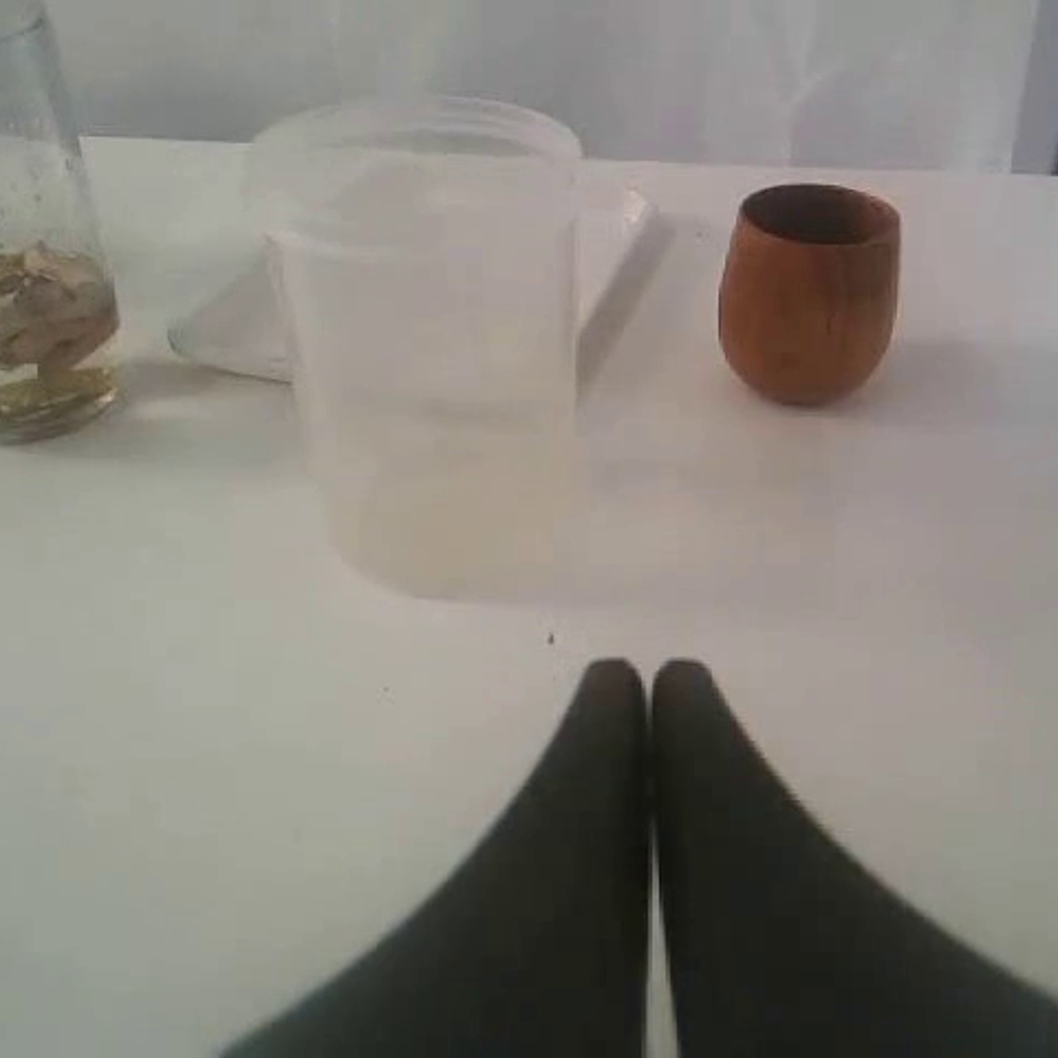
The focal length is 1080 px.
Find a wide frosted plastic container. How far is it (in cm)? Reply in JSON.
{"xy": [415, 219], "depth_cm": 31.0}
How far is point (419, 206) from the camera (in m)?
0.32
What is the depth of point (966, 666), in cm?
35.1
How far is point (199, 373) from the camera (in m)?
0.49
